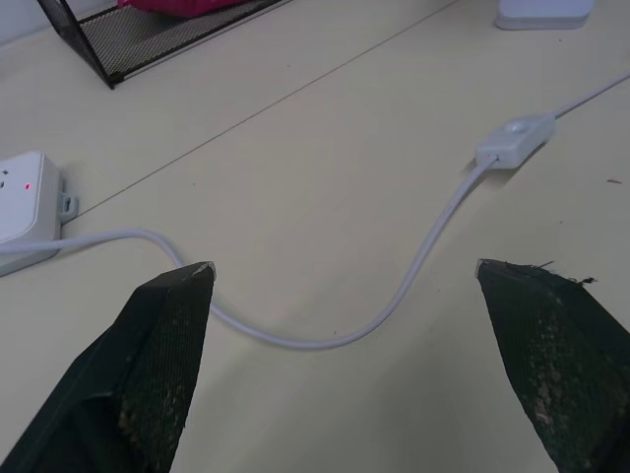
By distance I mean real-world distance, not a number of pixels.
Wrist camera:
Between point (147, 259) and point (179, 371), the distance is 6.9 in.
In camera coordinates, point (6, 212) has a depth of 9.7 in.
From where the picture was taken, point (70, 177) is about 12.0 in away.
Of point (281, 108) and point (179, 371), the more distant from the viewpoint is point (281, 108).
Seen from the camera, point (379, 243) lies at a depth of 8.5 in.
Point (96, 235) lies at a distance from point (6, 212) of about 2.3 in.
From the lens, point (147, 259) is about 9.2 in away.
